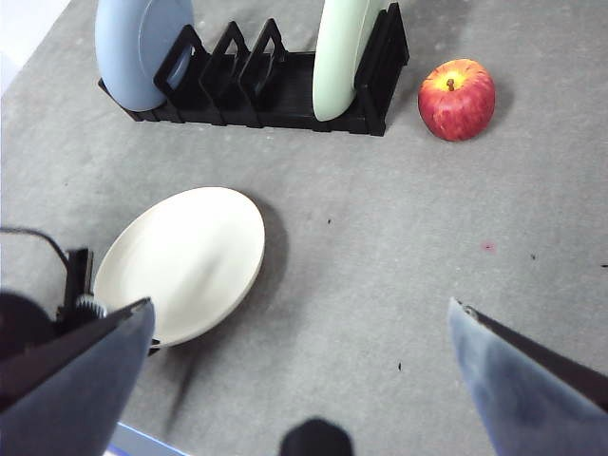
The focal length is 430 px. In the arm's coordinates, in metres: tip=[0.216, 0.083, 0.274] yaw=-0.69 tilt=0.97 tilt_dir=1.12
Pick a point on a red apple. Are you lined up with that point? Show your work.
Red apple: at (457, 100)
Going straight down, the gripper lands at: (414, 423)
Offset right in the image: about 0.079 m
Offset up in the image: about 0.262 m
Image right, in the arm's axes = (cos(yaw), sin(yaw)) = (cos(-0.69), sin(-0.69)) = (0.771, -0.637)
Image up, in the arm's axes = (-sin(yaw), cos(yaw)) = (0.637, 0.771)
Move = offset right * image right + offset up * image up = 0.079 * (0.771, -0.637) + 0.262 * (0.637, 0.771) = (0.228, 0.152) m
Target = tip + move = (0.216, 0.083) + (0.228, 0.152) = (0.444, 0.235) m
Distance to move = sqrt(0.228^2 + 0.152^2) = 0.274 m
Lined up (within 0.02 m)? 0.274 >= 0.02, so no
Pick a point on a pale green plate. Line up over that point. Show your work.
Pale green plate: at (336, 57)
Going straight down, the gripper lands at: (414, 423)
Offset right in the image: about -0.017 m
Offset up in the image: about 0.274 m
Image right, in the arm's axes = (cos(yaw), sin(yaw)) = (cos(-0.69), sin(-0.69)) = (0.771, -0.637)
Image up, in the arm's axes = (-sin(yaw), cos(yaw)) = (0.637, 0.771)
Move = offset right * image right + offset up * image up = -0.017 * (0.771, -0.637) + 0.274 * (0.637, 0.771) = (0.161, 0.222) m
Target = tip + move = (0.216, 0.083) + (0.161, 0.222) = (0.377, 0.305) m
Distance to move = sqrt(0.161^2 + 0.222^2) = 0.274 m
Already lined up (within 0.02 m)? 0.274 >= 0.02, so no
